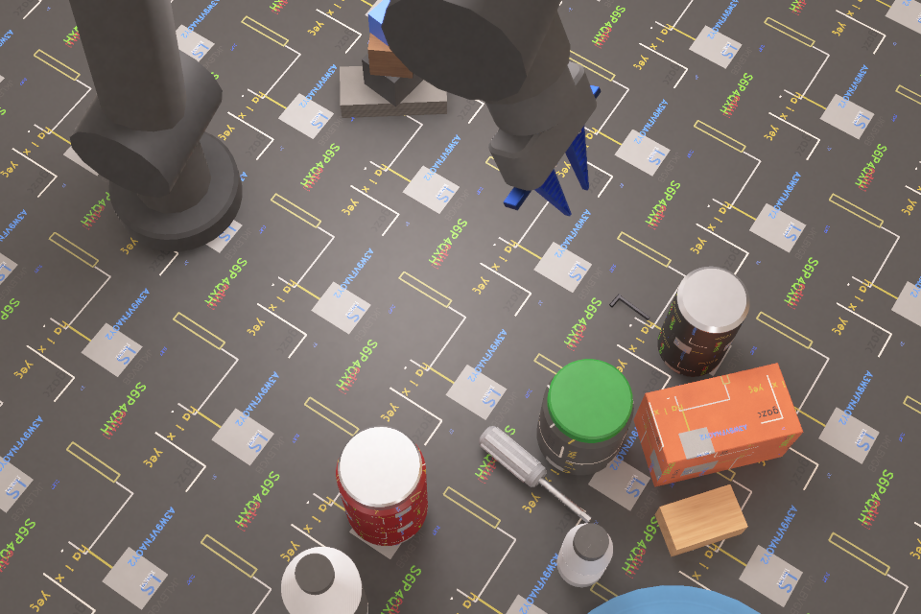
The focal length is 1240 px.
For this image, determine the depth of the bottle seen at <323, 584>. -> It's roughly 37.6 inches from the lens.
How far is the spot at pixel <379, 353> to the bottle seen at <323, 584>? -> ~12.6 inches
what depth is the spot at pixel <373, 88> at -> Looks like 51.8 inches.
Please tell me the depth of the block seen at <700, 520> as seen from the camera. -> 44.7 inches, roughly.
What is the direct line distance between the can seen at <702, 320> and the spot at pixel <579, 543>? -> Around 9.0 inches, point to point.
